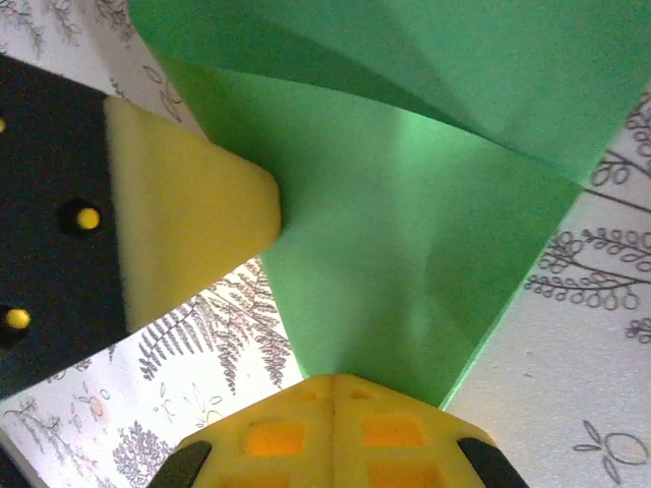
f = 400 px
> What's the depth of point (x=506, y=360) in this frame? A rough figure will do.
0.07 meters
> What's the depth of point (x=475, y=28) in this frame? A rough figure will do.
0.06 meters
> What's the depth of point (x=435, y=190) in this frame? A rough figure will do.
0.07 meters
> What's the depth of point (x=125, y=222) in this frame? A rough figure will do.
0.06 meters
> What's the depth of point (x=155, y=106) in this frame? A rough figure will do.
0.11 meters
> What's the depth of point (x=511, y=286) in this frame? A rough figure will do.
0.07 meters
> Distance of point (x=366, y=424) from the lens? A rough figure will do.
0.07 meters
